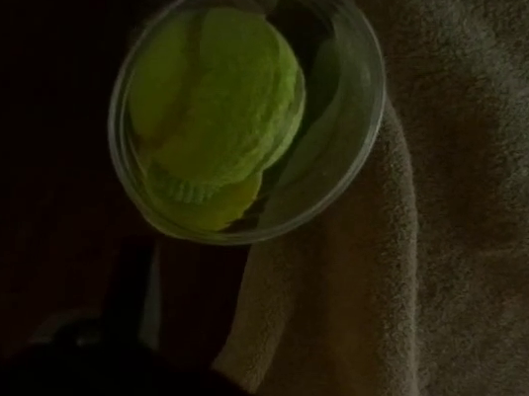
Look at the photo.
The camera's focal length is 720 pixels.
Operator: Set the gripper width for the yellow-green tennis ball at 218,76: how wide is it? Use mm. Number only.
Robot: 60
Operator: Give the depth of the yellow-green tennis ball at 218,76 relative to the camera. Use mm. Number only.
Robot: 234
